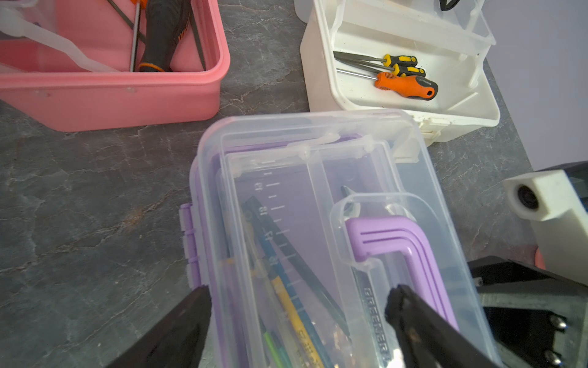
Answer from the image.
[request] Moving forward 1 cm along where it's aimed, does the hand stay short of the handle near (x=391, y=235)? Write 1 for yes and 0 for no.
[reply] 1
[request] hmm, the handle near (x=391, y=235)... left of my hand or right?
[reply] Confirmed: right.
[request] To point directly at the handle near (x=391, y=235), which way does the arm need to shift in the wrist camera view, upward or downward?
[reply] Up, toward the handle near (x=391, y=235).
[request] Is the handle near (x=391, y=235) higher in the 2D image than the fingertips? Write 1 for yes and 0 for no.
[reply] 1.
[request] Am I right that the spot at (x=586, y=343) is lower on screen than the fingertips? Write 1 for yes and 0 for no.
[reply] 1.
